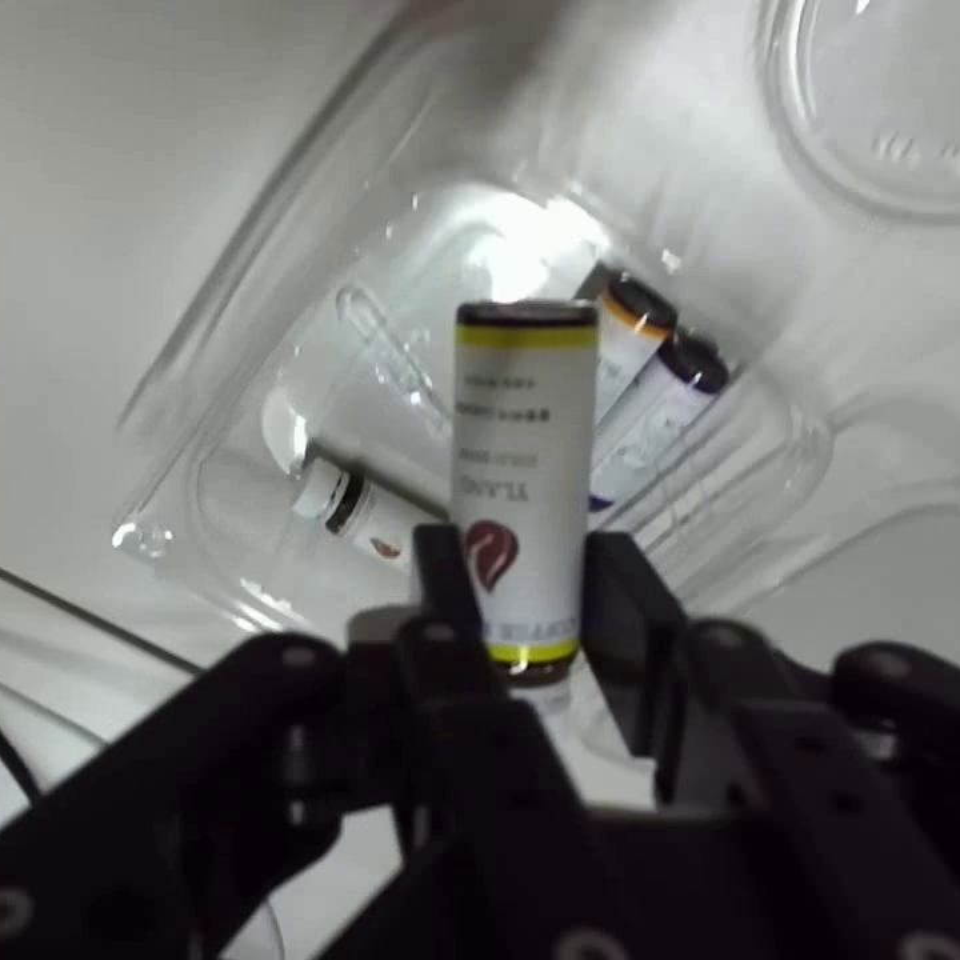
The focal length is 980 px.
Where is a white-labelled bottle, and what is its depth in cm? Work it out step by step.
Position in the image: (522, 467)
Edge pixels: (451, 491), (588, 495)
Span in the image = √((588 − 451)² + (495 − 491)²) = 137 px
Actual span ≈ 2.3 cm
Depth = focal length × actual span / span in the image = 980 × 2.3 / 137 = 16.5 cm
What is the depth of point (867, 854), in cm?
8.1
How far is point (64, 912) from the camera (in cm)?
8.1
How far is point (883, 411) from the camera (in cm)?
32.4
